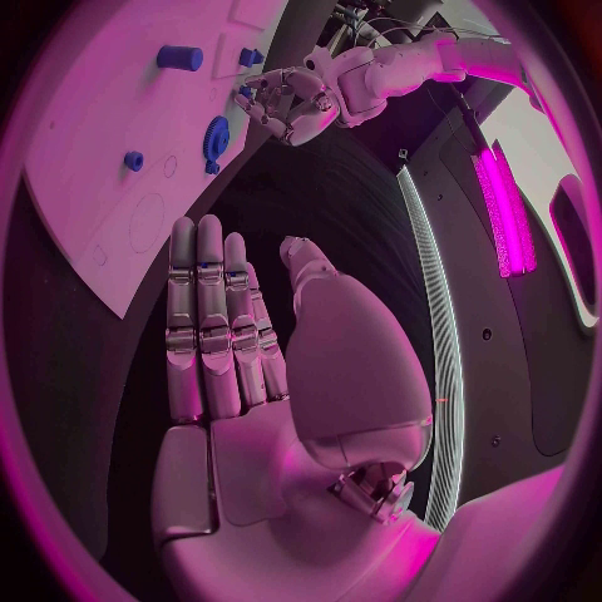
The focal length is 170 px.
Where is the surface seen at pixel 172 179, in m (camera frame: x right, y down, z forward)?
(-0.163, -0.127, 0.163)

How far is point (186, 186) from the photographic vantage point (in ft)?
0.655

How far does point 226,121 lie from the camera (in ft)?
0.641

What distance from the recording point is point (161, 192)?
152mm

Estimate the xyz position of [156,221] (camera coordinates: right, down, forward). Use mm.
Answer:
(-184, -83, 165)

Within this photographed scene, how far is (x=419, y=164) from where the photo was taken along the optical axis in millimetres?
2075

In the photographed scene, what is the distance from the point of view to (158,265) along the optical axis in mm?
223

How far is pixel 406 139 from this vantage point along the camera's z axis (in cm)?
209.0

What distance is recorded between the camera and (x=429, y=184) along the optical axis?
1.855 metres

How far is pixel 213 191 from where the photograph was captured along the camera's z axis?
321 mm

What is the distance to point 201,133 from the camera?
6.62 inches

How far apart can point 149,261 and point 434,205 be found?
2.867 metres

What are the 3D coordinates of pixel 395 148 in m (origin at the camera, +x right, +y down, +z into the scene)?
(1.801, -2.220, 2.271)
